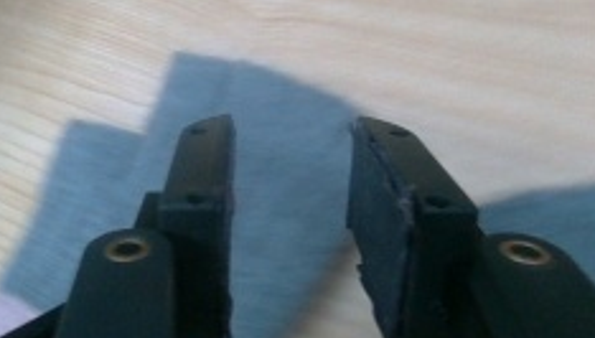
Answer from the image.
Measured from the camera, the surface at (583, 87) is 183 mm away.
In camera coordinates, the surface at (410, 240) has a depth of 78 mm.
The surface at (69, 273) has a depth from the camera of 179 mm.
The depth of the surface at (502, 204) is 170 mm.
